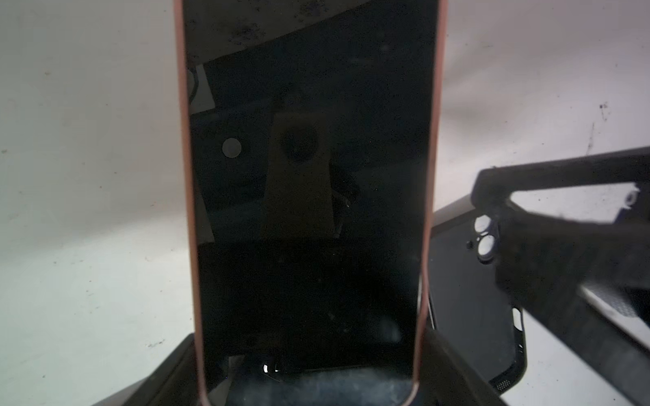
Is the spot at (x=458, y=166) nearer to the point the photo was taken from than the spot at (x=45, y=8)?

Nope.

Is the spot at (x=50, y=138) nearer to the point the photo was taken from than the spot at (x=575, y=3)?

Yep.

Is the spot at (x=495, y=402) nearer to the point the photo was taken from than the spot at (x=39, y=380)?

Yep.

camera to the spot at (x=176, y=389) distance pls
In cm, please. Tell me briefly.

About 7.5 cm from the camera.

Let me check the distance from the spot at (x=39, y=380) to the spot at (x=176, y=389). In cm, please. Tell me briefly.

Roughly 11.5 cm.

